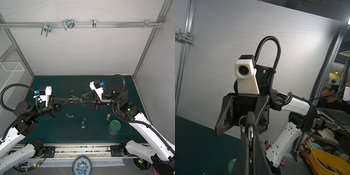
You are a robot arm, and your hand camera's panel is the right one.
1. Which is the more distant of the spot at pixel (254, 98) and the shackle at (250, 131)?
The spot at pixel (254, 98), by depth.
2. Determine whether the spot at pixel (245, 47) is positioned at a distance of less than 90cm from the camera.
Yes
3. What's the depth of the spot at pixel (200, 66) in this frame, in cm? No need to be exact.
The spot at pixel (200, 66) sits about 71cm away.
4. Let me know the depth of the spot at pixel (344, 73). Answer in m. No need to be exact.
Depth: 0.56m.
